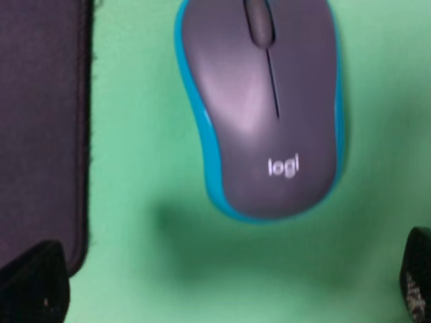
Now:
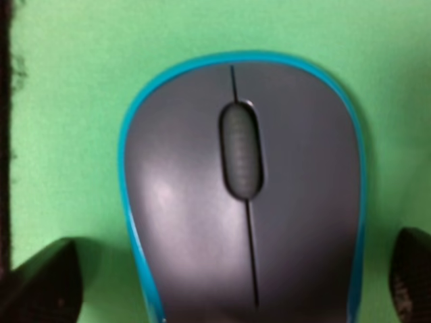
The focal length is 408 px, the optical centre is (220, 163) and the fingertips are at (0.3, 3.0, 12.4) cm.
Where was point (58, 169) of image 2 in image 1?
[128, 64]
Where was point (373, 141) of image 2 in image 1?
[344, 36]
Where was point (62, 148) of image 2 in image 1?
[130, 49]
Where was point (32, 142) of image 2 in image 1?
[108, 46]
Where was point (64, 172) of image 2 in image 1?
[133, 66]
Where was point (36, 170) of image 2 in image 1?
[111, 66]
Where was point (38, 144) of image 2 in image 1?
[112, 47]
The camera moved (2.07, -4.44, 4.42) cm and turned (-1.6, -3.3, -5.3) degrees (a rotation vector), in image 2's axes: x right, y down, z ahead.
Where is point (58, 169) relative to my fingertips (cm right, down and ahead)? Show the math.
In image 1: (128, 64)
Lens distortion: small
Corrected for the turn = (128, 64) rotated by (1.6, 3.3, 5.3) degrees = (162, 46)
Shift in y = 46 - 169 = -123 px
Pixels from centre = 46 - 163 = -117 px
Depth = (focal length * move down - pixels from centre * move ahead) / shift = (408 * (-4.44) - (-117) * 4.42) / (-123) = (-1811.52 - (-517.14)) / (-123) = -1294.38 / (-123) = 10.5 cm
Right of the camera = (x - centre x) * depth / focal length = (58 - 220) * 10.5 / 408 = -4.2 cm
Down from the camera = (y - centre y) * depth / focal length = (169 - 163) * 10.5 / 408 = 0.2 cm
From the fingertips = (right, down, depth) - fingertips = (-4.2, 0.2, 10.5) - (0.3, 3.0, 12.4) = (-4.5, -2.8, -1.9) cm
Between the fingers? no
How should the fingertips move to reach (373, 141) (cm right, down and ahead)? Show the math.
In image 1: (344, 36)
Lens distortion: small
Corrected for the turn = (344, 36) rotated by (1.6, 3.3, 5.3) degrees = (384, 34)
Shift in y = 34 - 141 = -107 px
Pixels from centre = 34 - 163 = -129 px
Depth = (focal length * move down - pixels from centre * move ahead) / shift = (408 * (-4.44) - (-129) * 4.42) / (-107) = (-1811.52 - (-570.18)) / (-107) = -1241.34 / (-107) = 11.6 cm
Right of the camera = (x - centre x) * depth / focal length = (373 - 220) * 11.6 / 408 = 4.3 cm
Down from the camera = (y - centre y) * depth / focal length = (141 - 163) * 11.6 / 408 = -0.6 cm
From the fingertips = (right, down, depth) - fingertips = (4.3, -0.6, 11.6) - (0.3, 3.0, 12.4) = (4.0, -3.6, -0.8) cm
Between the fingers? no
